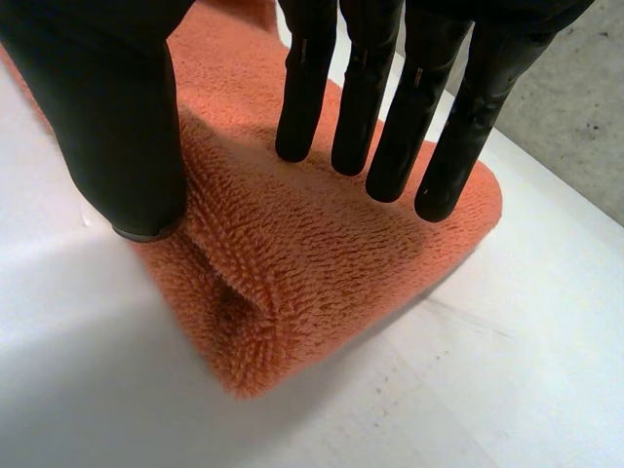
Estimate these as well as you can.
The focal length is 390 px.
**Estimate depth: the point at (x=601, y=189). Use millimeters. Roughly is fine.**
534

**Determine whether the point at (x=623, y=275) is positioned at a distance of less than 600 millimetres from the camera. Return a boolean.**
True

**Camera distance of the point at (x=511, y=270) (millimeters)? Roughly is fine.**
241

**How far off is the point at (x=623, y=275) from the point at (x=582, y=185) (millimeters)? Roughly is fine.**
248

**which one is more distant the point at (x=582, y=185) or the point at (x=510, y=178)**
point at (x=582, y=185)

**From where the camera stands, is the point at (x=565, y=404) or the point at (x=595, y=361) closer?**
point at (x=565, y=404)

